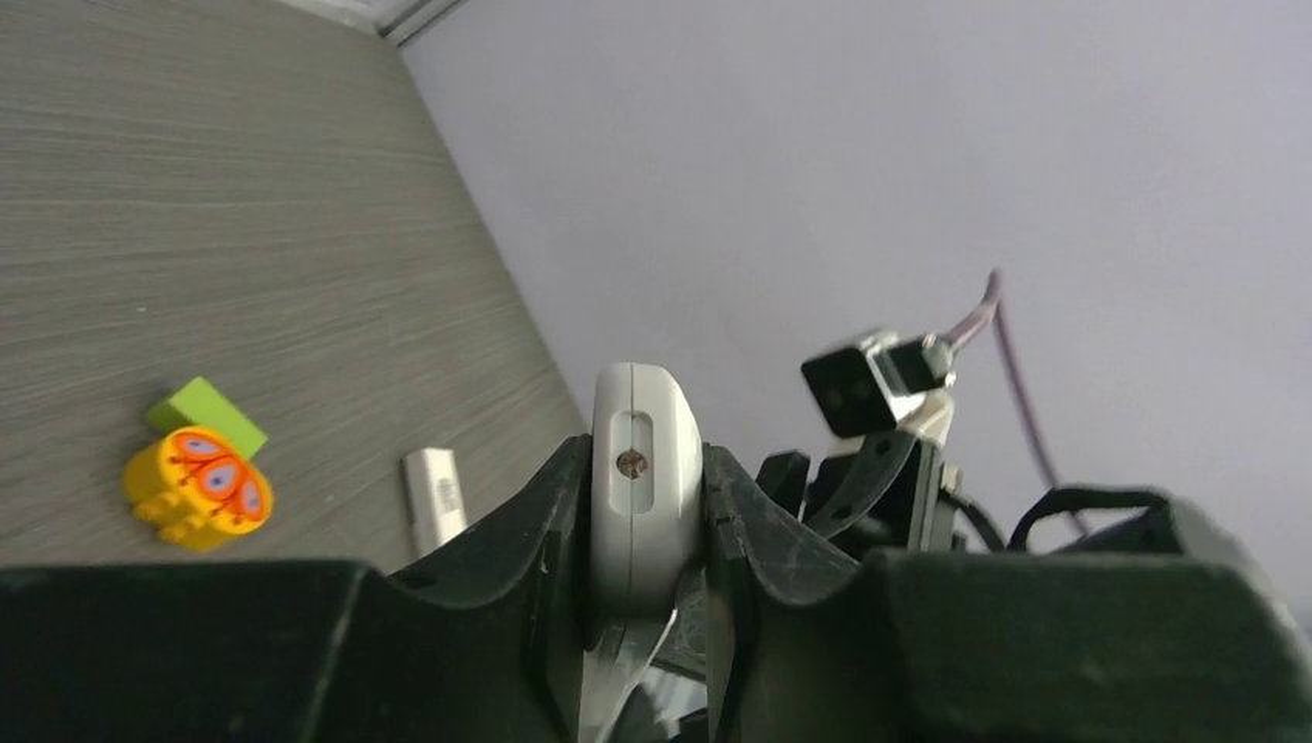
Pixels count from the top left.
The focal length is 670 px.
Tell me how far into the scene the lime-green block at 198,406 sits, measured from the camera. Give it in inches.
About 13.9 inches.

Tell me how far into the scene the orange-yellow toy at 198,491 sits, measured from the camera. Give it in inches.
About 13.0 inches.

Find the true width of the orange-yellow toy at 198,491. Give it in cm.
About 6.1 centimetres.

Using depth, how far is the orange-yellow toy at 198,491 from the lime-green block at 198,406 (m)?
About 0.050 metres.

